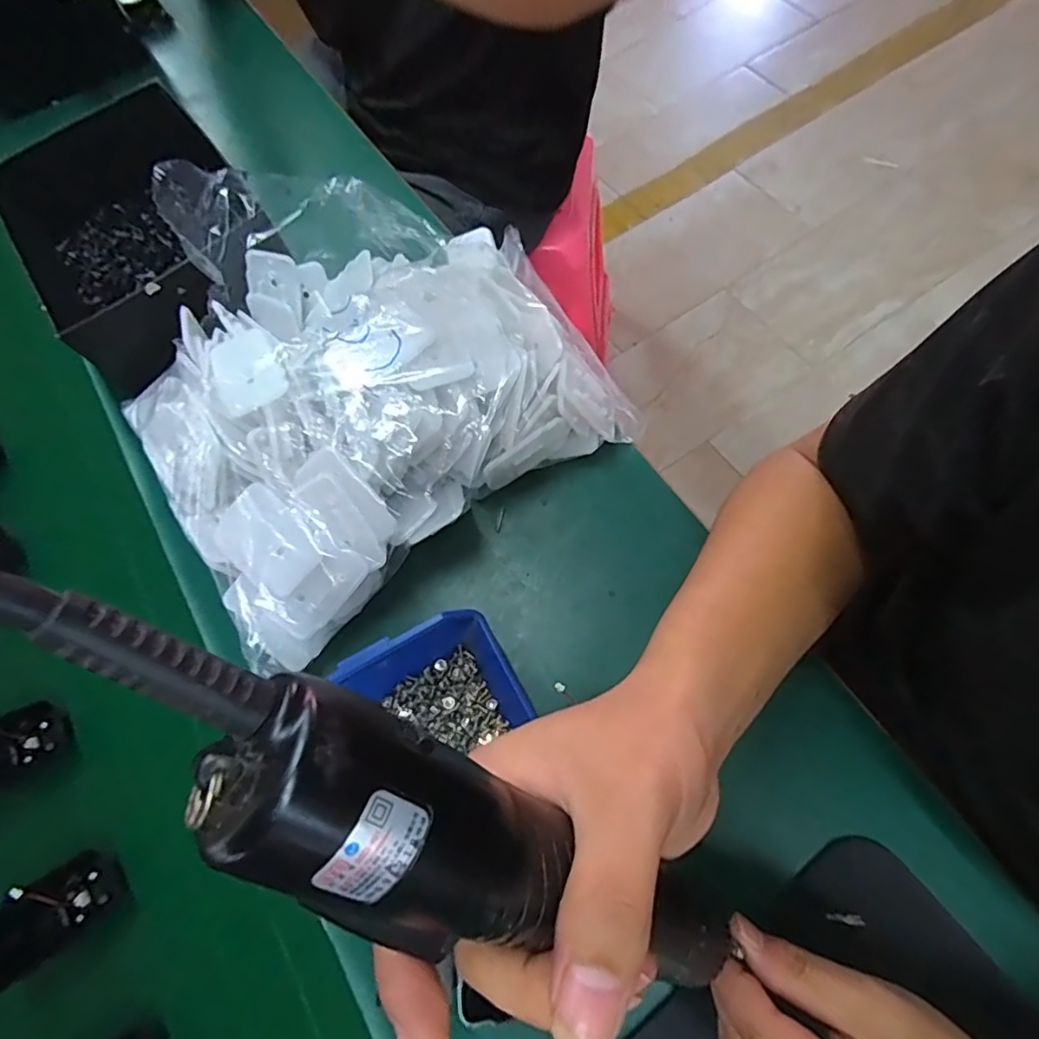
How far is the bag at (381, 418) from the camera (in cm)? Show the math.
Endpoints: (156, 165), (412, 550)
True span ≈ 33.6 cm
Span in the image = √((412 − 156)² + (550 − 165)²) = 462 px
Focal length ≈ 580 px
Depth = focal length × true span / span in the image = 580 × 33.6 / 462 = 42.2 cm
